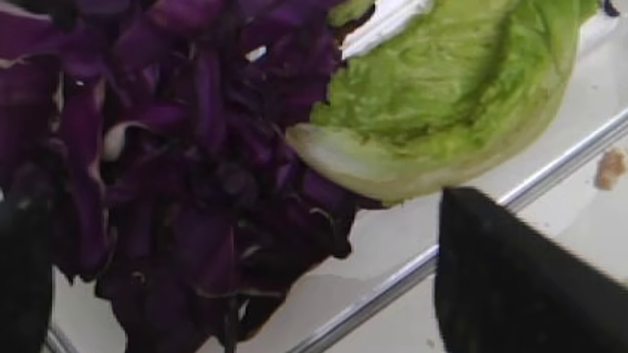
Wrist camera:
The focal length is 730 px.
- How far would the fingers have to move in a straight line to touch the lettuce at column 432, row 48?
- 11.1 cm from the fingertips.
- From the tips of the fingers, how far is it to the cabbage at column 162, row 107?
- 8.4 cm in a straight line.
